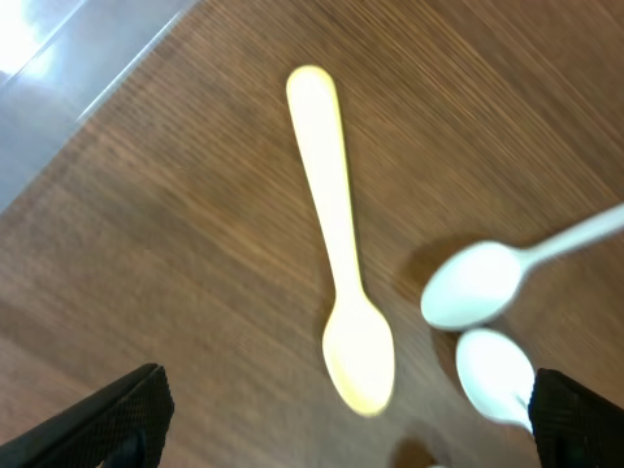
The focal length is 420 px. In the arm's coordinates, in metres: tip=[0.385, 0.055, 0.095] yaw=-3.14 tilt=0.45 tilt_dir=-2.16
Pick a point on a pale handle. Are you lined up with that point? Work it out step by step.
Pale handle: pixel (311, 90)
Going straight down, the gripper lands at: (291, 294)
Error right in the picture ~ 0.008 m
Error up in the picture ~ 0.093 m
Picture right, in the arm's axes = (cos(yaw), sin(yaw)) = (cos(-3.14), sin(-3.14)) = (-1.000, -0.002)
Picture up, in the arm's axes = (-sin(yaw), cos(yaw)) = (0.002, -1.000)
Move = error right * picture right + error up * picture up = 0.008 * (-1.000, -0.002) + 0.093 * (0.002, -1.000) = (-0.008, -0.093) m
Goal = tip + move = (0.385, 0.055) + (-0.008, -0.093) = (0.377, -0.038) m
Distance to move = sqrt((-0.008)**2 + (-0.093)**2) = 0.093 m
Lined up (within 0.02 m)? 0.093 >= 0.02, so no
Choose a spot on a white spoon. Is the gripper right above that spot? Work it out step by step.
White spoon: pixel (497, 375)
Going straight down, the gripper lands at: (291, 294)
Error right in the picture ~ 0.101 m
Error up in the picture ~ -0.042 m
Picture right, in the arm's axes = (cos(yaw), sin(yaw)) = (cos(-3.14), sin(-3.14)) = (-1.000, -0.002)
Picture up, in the arm's axes = (-sin(yaw), cos(yaw)) = (0.002, -1.000)
Move = error right * picture right + error up * picture up = 0.101 * (-1.000, -0.002) + (-0.042) * (0.002, -1.000) = (-0.101, 0.042) m
Goal = tip + move = (0.385, 0.055) + (-0.101, 0.042) = (0.284, 0.097) m
Distance to move = sqrt((-0.101)**2 + 0.042**2) = 0.109 m
Lined up (within 0.02 m)? 0.109 >= 0.02, so no
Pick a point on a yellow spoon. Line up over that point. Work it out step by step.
Yellow spoon: pixel (358, 345)
Going straight down, the gripper lands at: (291, 294)
Error right in the picture ~ 0.029 m
Error up in the picture ~ -0.023 m
Picture right, in the arm's axes = (cos(yaw), sin(yaw)) = (cos(-3.14), sin(-3.14)) = (-1.000, -0.002)
Picture up, in the arm's axes = (-sin(yaw), cos(yaw)) = (0.002, -1.000)
Move = error right * picture right + error up * picture up = 0.029 * (-1.000, -0.002) + (-0.023) * (0.002, -1.000) = (-0.029, 0.023) m
Goal = tip + move = (0.385, 0.055) + (-0.029, 0.023) = (0.356, 0.078) m
Distance to move = sqrt((-0.029)**2 + 0.023**2) = 0.037 m
Lined up to begin with (within 0.02 m)? 0.037 >= 0.02, so no
